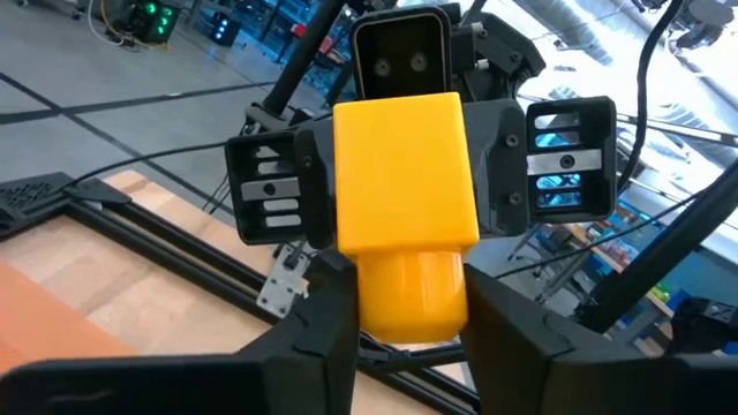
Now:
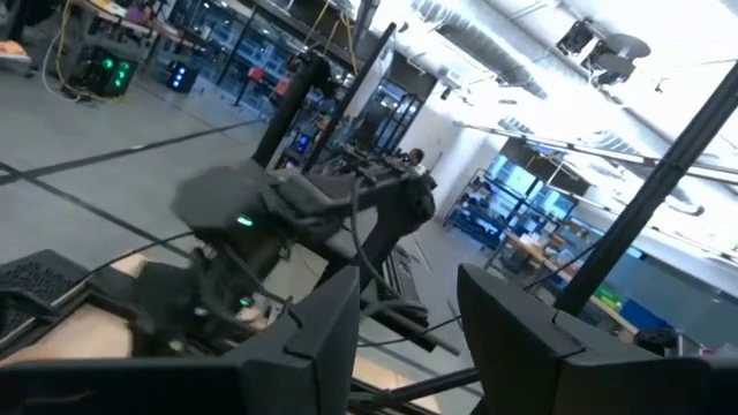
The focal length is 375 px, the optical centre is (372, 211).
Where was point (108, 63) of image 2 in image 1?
[152, 8]
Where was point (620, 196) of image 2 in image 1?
[680, 181]
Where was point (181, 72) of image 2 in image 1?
[224, 23]
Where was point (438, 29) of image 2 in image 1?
out of view
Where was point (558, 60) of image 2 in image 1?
[630, 19]
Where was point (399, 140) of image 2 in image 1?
hidden
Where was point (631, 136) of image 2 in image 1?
[706, 111]
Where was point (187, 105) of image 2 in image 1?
[229, 59]
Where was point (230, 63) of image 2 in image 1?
[273, 19]
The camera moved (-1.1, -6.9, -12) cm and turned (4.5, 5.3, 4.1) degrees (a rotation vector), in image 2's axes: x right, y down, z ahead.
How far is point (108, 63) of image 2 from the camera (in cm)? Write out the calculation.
Match in image 1: (152, 8)
Lens distortion: small
Corrected for the turn = (152, 8) rotated by (-4.5, -5.3, -4.1) degrees = (99, 51)
Disparity in y = 51 − 63 = -12 px
Pixels from centre = 51 − 211 = -160 px
Depth = (focal length × move down − pixels from centre × move ahead) / disparity = (375 × (-6.9) − (-160) × (-12)) / (-12) = (-2587.5 − 1920) / (-12) = -4507.5 / (-12) = 375.6 cm
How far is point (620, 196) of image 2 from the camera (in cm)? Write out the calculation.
Match in image 1: (680, 181)
Lens distortion: small
Corrected for the turn = (680, 181) rotated by (-4.5, -5.3, -4.1) degrees = (623, 192)
Disparity in y = 192 − 196 = -4 px, too small to triangulate
Depth by eye ≈ 472.7 cm
